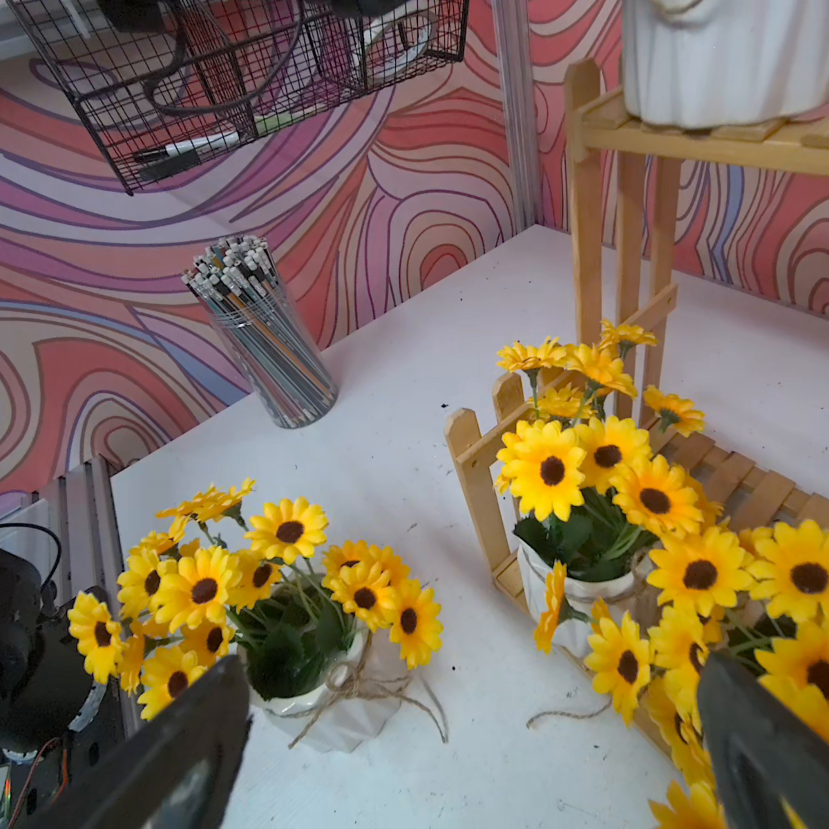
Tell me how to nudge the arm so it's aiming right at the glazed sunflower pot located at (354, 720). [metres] 0.08 m to the left, 0.20 m down.
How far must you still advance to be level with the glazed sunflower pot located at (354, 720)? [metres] 0.11 m.
